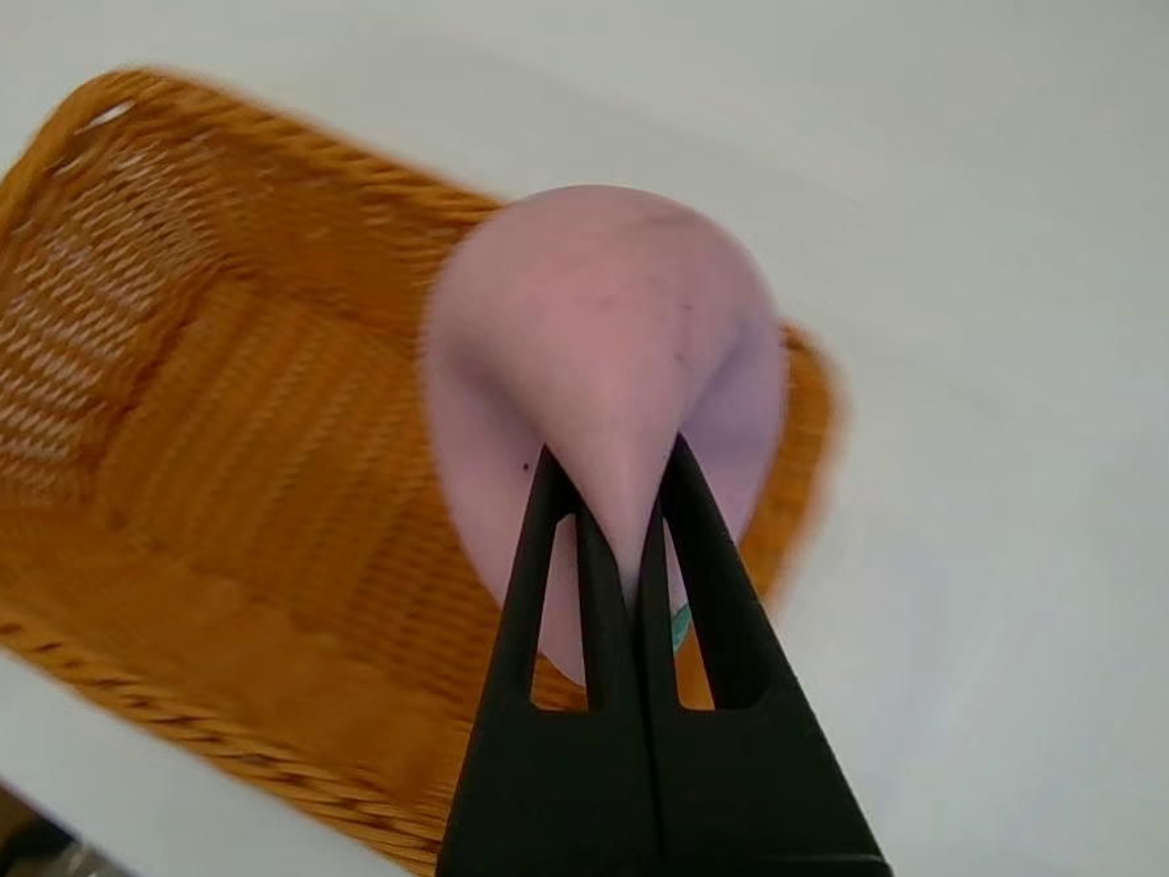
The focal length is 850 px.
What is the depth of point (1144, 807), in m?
0.29
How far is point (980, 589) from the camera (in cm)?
31.9
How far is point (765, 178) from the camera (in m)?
0.38
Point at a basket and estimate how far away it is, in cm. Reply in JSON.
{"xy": [119, 433], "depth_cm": 35.3}
